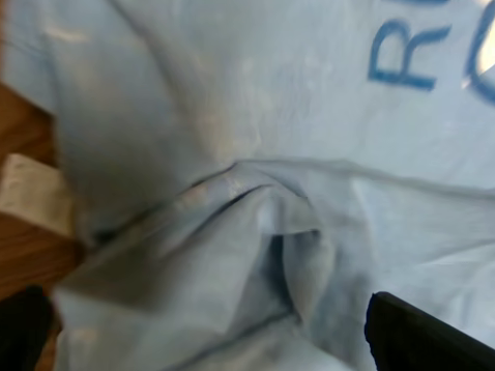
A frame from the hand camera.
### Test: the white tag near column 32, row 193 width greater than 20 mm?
Yes

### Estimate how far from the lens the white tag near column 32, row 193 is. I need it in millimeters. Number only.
149

